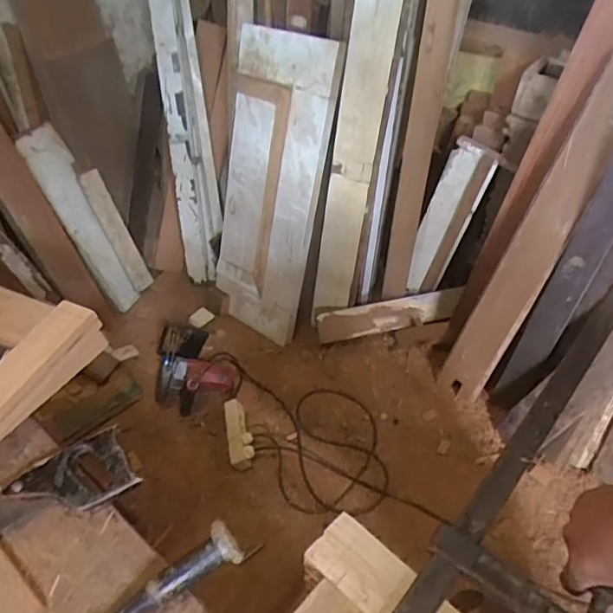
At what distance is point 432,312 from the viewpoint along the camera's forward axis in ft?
5.559

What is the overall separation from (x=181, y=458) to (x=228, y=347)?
1.275 feet

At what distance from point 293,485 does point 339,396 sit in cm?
30.1

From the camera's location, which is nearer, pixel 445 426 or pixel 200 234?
pixel 445 426

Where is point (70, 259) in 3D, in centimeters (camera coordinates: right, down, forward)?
(-72.6, -14.5, 162.9)

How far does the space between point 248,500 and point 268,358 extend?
17.80 inches

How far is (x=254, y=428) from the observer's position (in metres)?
1.481

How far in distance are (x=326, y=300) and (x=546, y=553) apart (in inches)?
34.71

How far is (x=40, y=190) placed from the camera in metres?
1.501

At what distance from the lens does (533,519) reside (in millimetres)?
1283

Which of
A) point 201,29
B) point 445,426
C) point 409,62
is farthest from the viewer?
point 201,29

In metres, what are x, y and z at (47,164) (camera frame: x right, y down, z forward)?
(-0.750, -0.412, 1.533)

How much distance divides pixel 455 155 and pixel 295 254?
0.531m

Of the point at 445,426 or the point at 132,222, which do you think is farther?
the point at 132,222

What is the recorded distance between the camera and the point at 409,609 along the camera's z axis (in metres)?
0.487

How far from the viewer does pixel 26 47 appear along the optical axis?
1.476 meters

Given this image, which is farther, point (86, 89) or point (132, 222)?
point (132, 222)

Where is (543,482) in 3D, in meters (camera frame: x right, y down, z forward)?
(0.600, 0.446, 1.343)

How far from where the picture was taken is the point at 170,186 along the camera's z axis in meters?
1.768

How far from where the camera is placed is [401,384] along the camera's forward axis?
159.9 centimetres

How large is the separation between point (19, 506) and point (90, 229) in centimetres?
117.7

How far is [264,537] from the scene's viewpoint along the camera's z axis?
133.6cm

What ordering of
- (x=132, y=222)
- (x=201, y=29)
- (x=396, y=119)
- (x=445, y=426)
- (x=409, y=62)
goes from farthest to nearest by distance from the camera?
1. (x=132, y=222)
2. (x=201, y=29)
3. (x=445, y=426)
4. (x=396, y=119)
5. (x=409, y=62)
